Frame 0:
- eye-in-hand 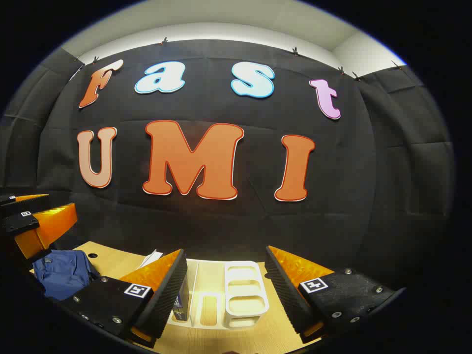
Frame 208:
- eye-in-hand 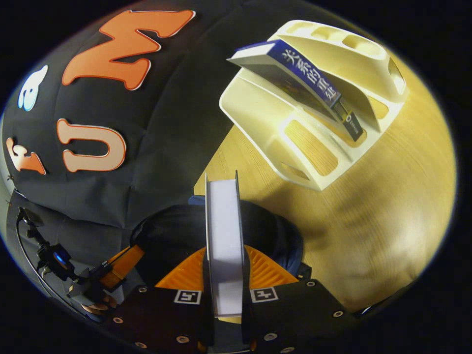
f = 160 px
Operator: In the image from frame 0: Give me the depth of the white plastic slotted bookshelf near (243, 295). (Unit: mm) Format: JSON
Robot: {"estimate_mm": 287}
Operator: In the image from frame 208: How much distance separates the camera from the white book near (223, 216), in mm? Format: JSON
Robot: {"estimate_mm": 130}
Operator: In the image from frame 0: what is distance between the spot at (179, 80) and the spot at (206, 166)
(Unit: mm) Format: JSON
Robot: {"estimate_mm": 422}
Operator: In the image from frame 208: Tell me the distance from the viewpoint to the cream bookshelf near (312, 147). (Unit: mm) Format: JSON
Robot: {"estimate_mm": 301}
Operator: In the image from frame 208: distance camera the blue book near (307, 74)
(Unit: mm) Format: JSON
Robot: {"estimate_mm": 115}
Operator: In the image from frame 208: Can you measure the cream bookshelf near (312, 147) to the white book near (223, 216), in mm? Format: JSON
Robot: {"estimate_mm": 264}
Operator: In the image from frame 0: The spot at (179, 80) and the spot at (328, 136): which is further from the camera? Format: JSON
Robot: {"estimate": "spot at (328, 136)"}
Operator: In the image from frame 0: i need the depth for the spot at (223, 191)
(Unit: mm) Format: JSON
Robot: {"estimate_mm": 570}
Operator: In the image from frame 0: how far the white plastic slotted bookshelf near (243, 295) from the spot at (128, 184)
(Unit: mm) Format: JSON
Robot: {"estimate_mm": 584}
